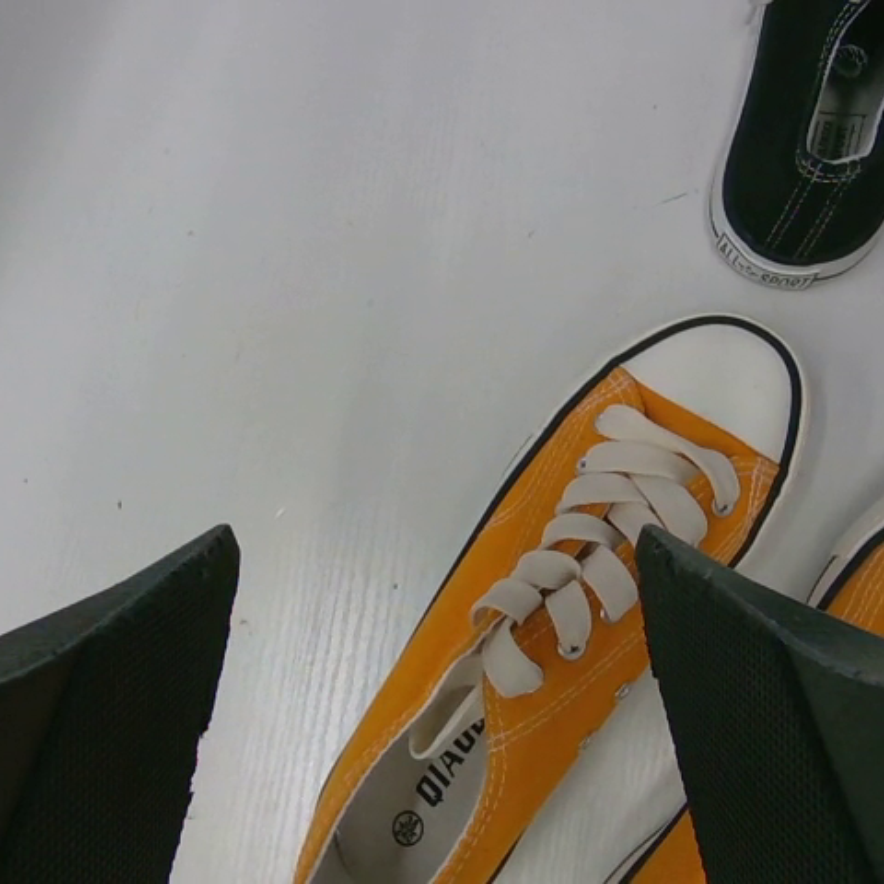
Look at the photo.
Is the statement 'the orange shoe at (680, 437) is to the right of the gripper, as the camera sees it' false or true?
True.
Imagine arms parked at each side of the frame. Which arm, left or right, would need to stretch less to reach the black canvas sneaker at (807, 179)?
Right.
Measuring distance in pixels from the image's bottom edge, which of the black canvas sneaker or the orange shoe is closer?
The orange shoe.
